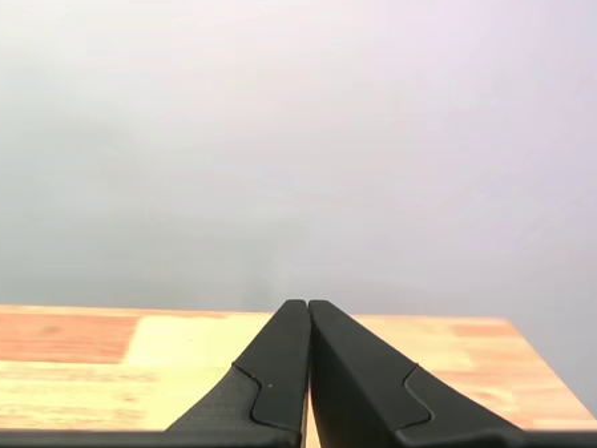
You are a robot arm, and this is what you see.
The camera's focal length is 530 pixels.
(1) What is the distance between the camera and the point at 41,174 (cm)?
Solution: Estimated at 95cm.
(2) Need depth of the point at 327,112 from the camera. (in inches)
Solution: The depth is 37in.
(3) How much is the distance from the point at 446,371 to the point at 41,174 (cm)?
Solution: Roughly 81cm in a straight line.
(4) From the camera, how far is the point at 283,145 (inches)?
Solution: Estimated at 38in.
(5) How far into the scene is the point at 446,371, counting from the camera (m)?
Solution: I'd say 0.44m.
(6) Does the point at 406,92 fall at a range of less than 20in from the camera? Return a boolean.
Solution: False
